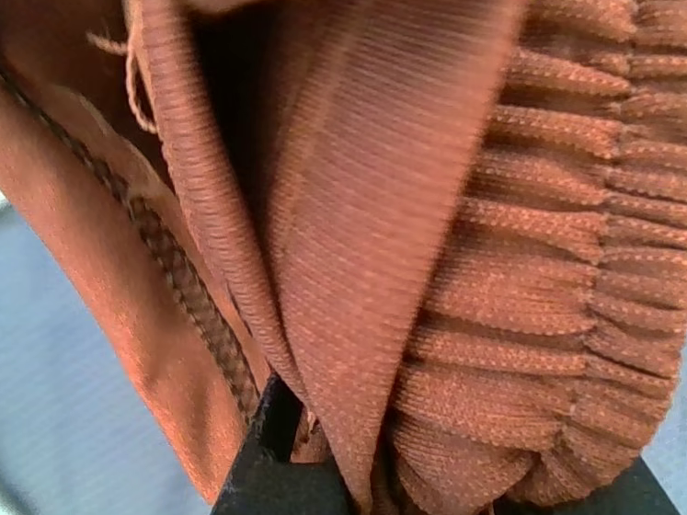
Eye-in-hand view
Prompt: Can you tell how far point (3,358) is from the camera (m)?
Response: Point (3,358) sits about 0.322 m away.

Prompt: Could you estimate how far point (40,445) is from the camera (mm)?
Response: 328 mm from the camera.

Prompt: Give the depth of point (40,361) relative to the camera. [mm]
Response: That's 319 mm.

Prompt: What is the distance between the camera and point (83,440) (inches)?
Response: Estimated at 12.7 in.

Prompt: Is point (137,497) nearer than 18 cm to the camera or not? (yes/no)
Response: no

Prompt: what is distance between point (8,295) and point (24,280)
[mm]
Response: roughly 13 mm

